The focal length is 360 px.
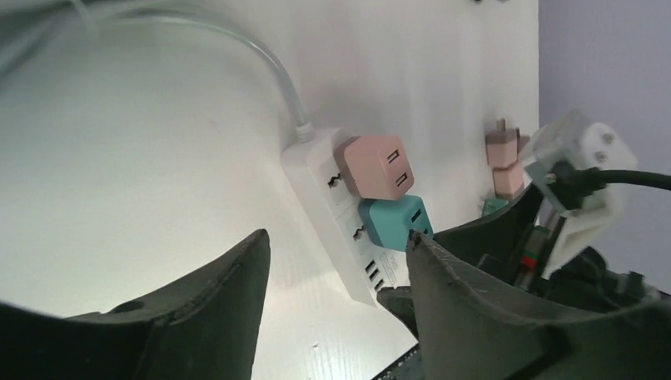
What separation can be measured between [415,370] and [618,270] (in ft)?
1.535

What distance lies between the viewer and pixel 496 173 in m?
0.493

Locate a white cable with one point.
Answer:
(285, 79)

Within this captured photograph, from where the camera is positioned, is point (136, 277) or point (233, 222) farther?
point (233, 222)

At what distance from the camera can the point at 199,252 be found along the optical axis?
0.747ft

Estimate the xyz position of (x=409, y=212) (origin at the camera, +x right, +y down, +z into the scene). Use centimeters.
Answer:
(5.2, 1.6, 25.1)

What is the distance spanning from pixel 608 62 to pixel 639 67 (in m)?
0.042

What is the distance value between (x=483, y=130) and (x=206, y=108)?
37.2 centimetres

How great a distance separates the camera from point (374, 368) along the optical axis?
0.350m

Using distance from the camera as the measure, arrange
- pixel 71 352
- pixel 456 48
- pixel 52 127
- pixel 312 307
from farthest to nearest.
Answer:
1. pixel 456 48
2. pixel 312 307
3. pixel 52 127
4. pixel 71 352

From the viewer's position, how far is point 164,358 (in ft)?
0.203

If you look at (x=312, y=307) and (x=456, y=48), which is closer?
(x=312, y=307)

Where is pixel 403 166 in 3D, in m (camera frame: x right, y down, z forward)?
(0.046, -0.016, 0.241)

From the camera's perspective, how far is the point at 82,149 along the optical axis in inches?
7.27

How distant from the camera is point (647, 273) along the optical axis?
1.907ft

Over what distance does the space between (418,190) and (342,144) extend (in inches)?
5.98

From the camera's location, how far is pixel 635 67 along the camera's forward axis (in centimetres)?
54.1

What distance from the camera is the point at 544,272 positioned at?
182 mm
